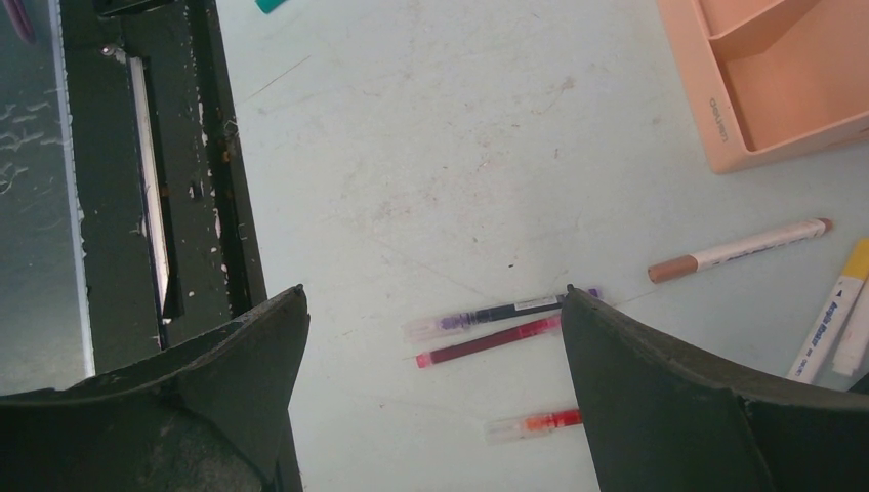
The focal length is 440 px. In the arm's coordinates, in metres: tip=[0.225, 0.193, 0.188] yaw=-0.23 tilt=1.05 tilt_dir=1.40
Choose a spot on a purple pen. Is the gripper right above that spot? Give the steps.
Purple pen: pixel (429, 328)
Where the gripper would land: (461, 307)
Error right in the image ≈ -0.023 m
Error up in the image ≈ -0.016 m
Image right, in the arm's axes = (cos(yaw), sin(yaw)) = (cos(-0.23), sin(-0.23)) = (0.974, -0.228)
Image up, in the arm's axes = (-sin(yaw), cos(yaw)) = (0.228, 0.974)
Move = error right * image right + error up * image up = -0.023 * (0.974, -0.228) + (-0.016) * (0.228, 0.974) = (-0.026, -0.010) m
Goal = tip + move = (0.225, 0.193) + (-0.026, -0.010) = (0.199, 0.183) m
Length of the move = sqrt((-0.026)^2 + (-0.010)^2) = 0.028 m
Lined up (within 0.02 m)? 0.028 >= 0.02, so no
